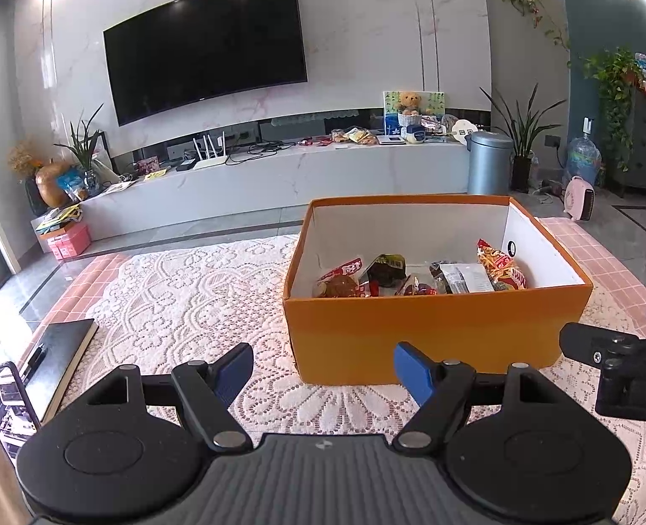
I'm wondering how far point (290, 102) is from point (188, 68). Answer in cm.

63.9 cm

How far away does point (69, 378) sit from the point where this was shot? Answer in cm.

31.0 cm

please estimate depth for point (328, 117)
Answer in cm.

174.6 cm

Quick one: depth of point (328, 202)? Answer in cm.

41.6 cm

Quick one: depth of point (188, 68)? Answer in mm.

1391 mm

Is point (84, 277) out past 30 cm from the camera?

yes

